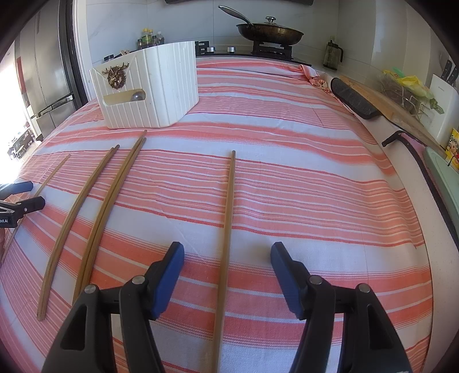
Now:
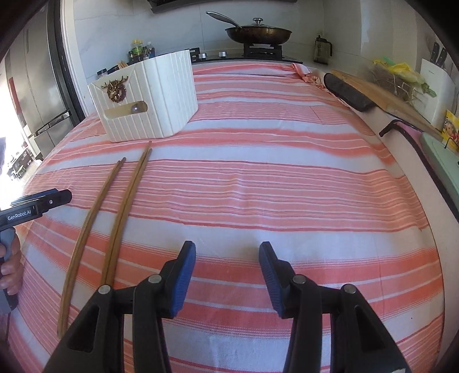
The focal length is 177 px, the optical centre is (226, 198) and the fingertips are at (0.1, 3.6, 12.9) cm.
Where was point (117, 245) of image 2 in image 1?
[100, 232]
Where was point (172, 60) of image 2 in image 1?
[175, 50]
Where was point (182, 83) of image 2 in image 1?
[183, 74]
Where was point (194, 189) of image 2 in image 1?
[182, 182]
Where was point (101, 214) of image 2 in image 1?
[88, 200]
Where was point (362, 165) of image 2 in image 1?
[360, 174]
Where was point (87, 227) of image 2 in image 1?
[73, 212]
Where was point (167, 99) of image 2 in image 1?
[166, 89]
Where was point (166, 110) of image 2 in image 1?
[164, 99]
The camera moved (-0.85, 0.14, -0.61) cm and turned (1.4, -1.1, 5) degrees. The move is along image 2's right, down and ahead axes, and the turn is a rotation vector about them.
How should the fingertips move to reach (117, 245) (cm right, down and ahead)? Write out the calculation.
Same point in image 1: (100, 232)
Lens distortion: too large to triangulate
Depth ≈ 13.2 cm
Right of the camera ≈ -9.7 cm
Down from the camera ≈ 4.2 cm
Offset = (right, down, depth) - fingertips = (-9.7, 4.2, 13.2) - (0.1, 3.6, 12.9) = (-9.8, 0.6, 0.3) cm
Would the fingertips close on that exact spot? no
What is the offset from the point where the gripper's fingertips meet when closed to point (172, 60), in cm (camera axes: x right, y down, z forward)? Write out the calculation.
Same point in image 1: (175, 50)
Lens distortion: too large to triangulate
Depth ≈ 17.9 cm
Right of the camera ≈ -7.4 cm
Down from the camera ≈ -19.0 cm
Offset = (right, down, depth) - fingertips = (-7.4, -19.0, 17.9) - (0.1, 3.6, 12.9) = (-7.5, -22.6, 5.0) cm
Would the fingertips close on that exact spot? no
